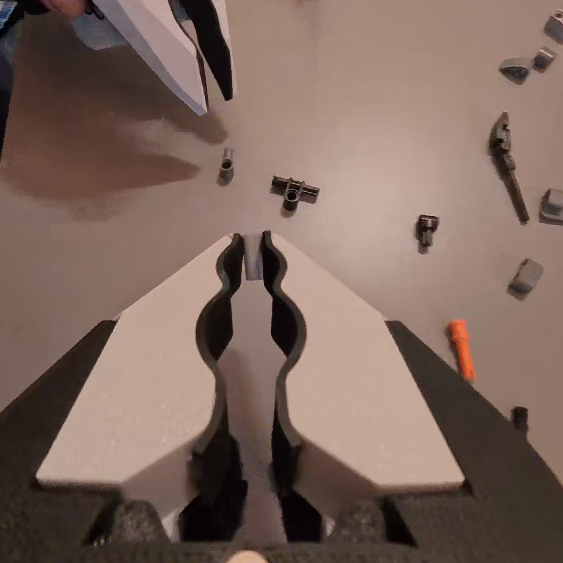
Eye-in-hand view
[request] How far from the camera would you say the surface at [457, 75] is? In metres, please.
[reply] 0.249 metres
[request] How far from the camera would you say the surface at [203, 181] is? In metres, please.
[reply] 0.220 metres
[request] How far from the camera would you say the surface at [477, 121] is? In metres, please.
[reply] 0.239 metres
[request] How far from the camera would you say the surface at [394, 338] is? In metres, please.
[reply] 0.092 metres
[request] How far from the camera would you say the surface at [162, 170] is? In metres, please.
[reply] 0.221 metres
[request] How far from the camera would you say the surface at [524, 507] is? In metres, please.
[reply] 0.064 metres
